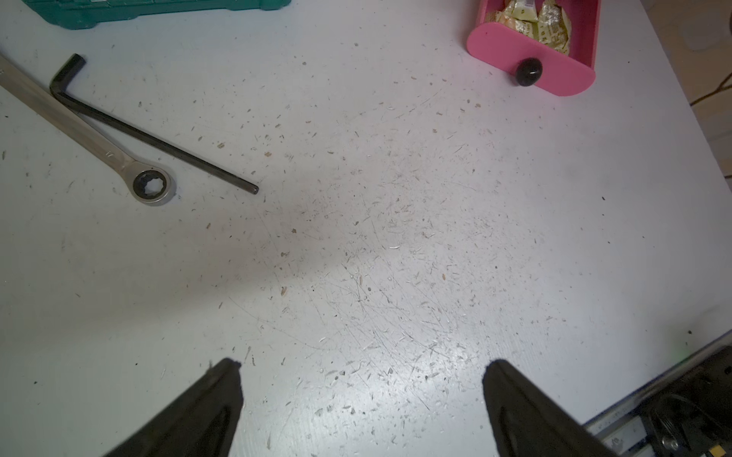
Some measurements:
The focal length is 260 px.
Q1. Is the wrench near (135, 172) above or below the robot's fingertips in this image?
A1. Above.

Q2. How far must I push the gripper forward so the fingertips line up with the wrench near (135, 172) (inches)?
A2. 6.3 in.

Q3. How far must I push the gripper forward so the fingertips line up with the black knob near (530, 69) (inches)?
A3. 12.5 in.

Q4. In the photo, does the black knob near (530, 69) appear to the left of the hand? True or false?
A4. False.

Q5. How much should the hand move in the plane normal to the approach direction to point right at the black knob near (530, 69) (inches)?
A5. 8.4 in to the right, then 4.3 in up.

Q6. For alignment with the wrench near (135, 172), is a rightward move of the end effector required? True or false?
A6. False.

